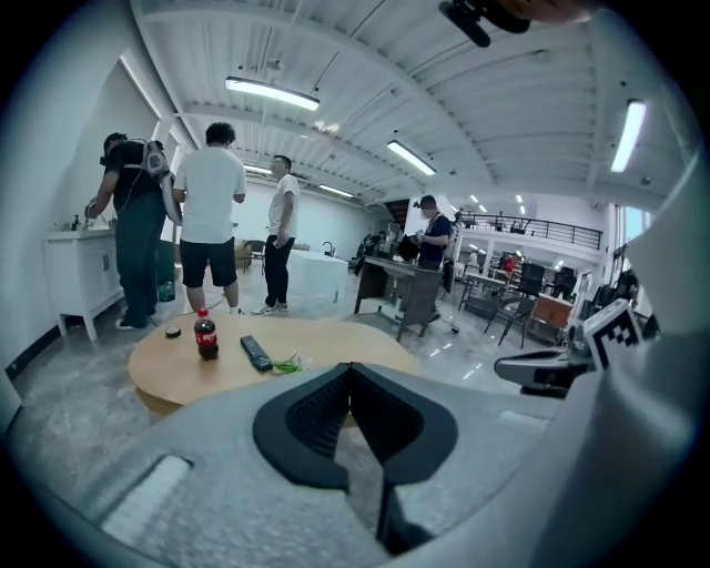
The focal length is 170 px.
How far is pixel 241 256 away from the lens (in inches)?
130.77

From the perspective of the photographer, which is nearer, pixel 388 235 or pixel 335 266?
pixel 335 266

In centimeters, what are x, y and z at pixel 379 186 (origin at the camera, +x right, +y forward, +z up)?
(90.4, 487.0, 305.4)

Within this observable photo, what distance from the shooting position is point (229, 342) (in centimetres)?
49.8

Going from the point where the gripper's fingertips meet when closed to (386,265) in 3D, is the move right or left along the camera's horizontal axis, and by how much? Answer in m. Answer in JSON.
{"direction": "right", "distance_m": 0.355}

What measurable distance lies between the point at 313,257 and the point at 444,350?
2.154 metres

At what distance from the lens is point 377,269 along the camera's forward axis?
213.6 cm

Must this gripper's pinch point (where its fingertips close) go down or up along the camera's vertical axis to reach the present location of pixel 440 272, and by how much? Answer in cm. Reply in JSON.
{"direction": "up", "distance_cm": 16.0}

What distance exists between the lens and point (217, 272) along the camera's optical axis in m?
1.051

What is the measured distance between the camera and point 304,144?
3006 mm

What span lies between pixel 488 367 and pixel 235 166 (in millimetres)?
2752

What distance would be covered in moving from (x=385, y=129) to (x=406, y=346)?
324.8 cm

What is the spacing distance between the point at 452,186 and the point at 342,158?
273.5cm

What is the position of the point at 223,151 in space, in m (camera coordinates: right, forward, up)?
(-0.865, 0.791, 0.891)

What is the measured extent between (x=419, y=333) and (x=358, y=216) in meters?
4.666

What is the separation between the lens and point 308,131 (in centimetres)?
238.8

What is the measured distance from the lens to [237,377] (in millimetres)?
373

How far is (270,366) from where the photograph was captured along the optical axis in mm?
434

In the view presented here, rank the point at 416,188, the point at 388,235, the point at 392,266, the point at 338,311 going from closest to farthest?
1. the point at 392,266
2. the point at 338,311
3. the point at 416,188
4. the point at 388,235

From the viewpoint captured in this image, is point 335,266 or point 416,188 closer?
point 335,266

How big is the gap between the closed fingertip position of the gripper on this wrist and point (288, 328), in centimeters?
65.2

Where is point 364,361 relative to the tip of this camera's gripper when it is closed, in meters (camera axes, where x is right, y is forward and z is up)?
(0.039, 0.463, -0.230)

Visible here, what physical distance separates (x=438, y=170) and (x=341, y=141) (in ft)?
7.180

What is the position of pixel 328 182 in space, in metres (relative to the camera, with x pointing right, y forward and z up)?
(-0.681, 4.604, 3.036)

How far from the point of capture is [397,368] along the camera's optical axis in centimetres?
55.4

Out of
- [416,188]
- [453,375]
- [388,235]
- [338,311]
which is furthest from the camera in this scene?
[388,235]
